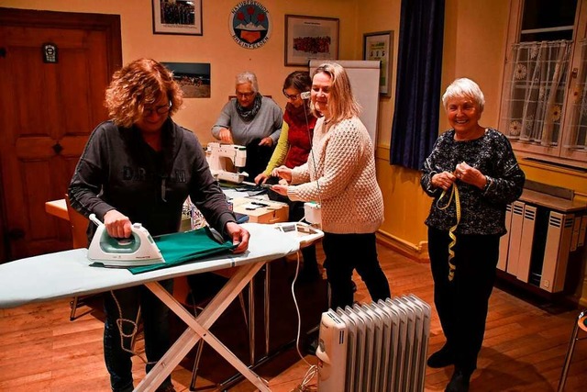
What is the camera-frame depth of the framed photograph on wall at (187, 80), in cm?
427.7
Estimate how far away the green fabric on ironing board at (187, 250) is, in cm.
183.2
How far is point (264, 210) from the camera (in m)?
2.801
